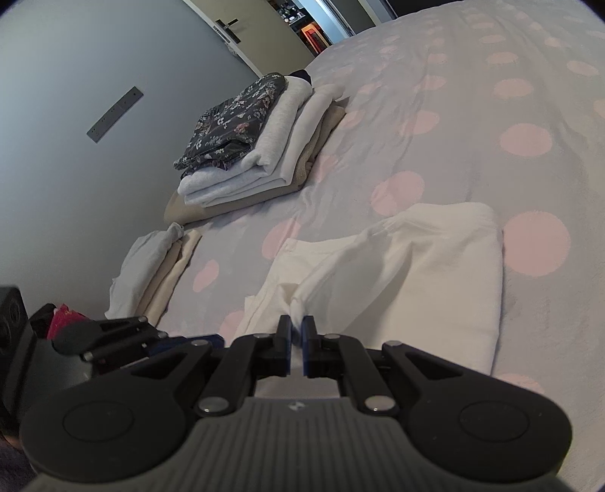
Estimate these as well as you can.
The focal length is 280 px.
1. Camera-to-white garment located at (416, 273) range? A rough figure will do. Write numbers in words.
Nineteen centimetres.
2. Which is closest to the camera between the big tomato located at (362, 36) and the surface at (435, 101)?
Not in the image.
